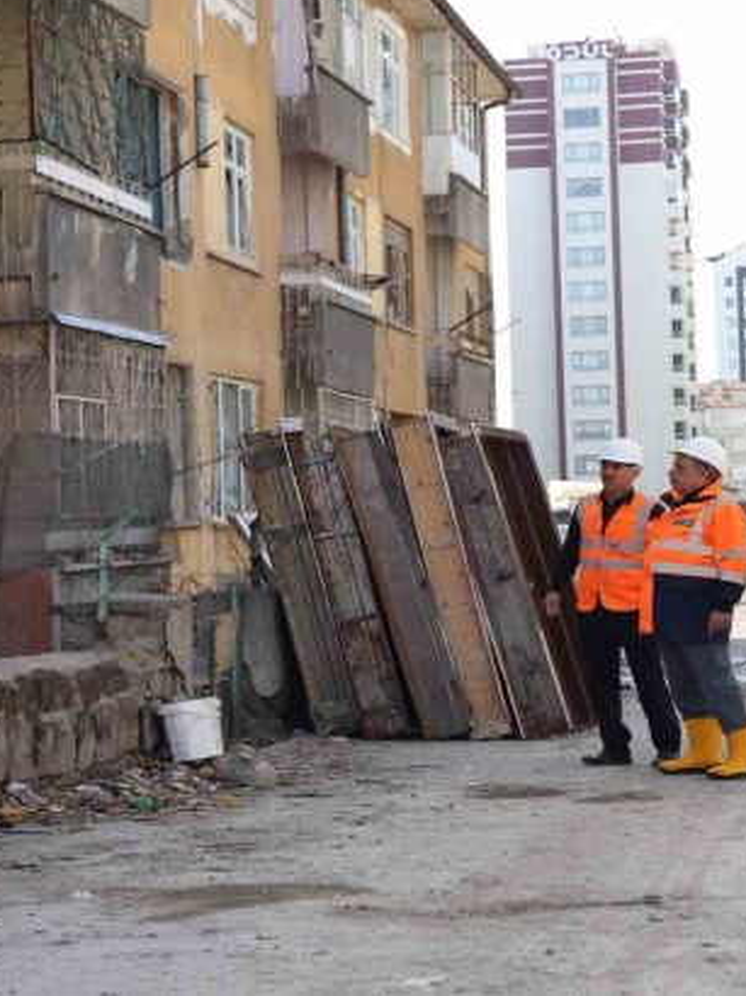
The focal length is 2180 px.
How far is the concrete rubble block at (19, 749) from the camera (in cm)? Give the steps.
Opposite edges: (22, 718), (18, 781)
Physical span ≈ 34.2 cm
Apparent span = sqrt((22 - 18)^2 + (781 - 718)^2) = 63 px
Depth = focal length * physical span / apparent span = 2180 * 34.2 / 63 = 1183.4 cm
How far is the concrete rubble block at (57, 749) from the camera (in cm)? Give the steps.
Opposite edges: (54, 714), (54, 778)
Physical span ≈ 35.9 cm
Apparent span = 778 - 714 = 64 px
Depth = focal length * physical span / apparent span = 2180 * 35.9 / 64 = 1222.8 cm
